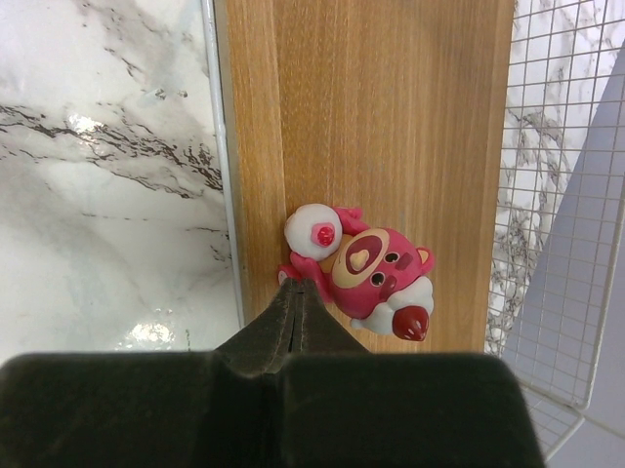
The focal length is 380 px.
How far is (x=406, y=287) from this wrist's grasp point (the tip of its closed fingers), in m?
0.041

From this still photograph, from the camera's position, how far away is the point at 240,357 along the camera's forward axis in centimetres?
7.5

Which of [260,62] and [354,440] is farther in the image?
[260,62]

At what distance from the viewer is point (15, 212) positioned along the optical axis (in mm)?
119

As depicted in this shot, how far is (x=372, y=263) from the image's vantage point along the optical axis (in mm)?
144

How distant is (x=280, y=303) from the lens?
11.2 centimetres

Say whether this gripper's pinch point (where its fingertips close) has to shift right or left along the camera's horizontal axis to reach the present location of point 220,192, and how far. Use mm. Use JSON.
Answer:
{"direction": "left", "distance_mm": 33}

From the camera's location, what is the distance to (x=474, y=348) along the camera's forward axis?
0.286m

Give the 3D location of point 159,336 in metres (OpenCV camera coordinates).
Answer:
(-0.063, 0.041, 0.154)

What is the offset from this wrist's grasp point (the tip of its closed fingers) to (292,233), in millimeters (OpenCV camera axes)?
(-3, -21, 4)

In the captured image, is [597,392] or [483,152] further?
[597,392]

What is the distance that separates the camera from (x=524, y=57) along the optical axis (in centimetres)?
27.2

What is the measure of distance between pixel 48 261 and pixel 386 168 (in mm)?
148

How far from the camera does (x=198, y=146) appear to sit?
5.85 inches

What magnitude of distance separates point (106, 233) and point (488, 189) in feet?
0.742

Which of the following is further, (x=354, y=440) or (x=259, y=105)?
(x=259, y=105)

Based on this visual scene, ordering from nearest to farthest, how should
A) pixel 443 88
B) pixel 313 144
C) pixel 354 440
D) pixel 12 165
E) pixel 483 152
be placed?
pixel 354 440, pixel 12 165, pixel 313 144, pixel 443 88, pixel 483 152

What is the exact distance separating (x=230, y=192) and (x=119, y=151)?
0.141 ft

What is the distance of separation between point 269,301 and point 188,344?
38 mm

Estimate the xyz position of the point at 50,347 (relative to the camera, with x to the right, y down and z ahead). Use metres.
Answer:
(-0.092, 0.039, 0.132)

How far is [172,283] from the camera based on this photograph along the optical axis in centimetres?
15.3

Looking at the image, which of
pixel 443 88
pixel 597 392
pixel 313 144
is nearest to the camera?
pixel 313 144

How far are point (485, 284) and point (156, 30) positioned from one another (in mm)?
254

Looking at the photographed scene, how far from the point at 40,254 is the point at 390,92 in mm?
160

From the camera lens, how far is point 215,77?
144 mm

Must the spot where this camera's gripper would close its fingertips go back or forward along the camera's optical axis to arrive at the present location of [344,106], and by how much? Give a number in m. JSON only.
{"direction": "forward", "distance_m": 0.022}

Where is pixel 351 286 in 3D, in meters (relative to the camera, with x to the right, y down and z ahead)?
(0.014, 0.019, 0.146)
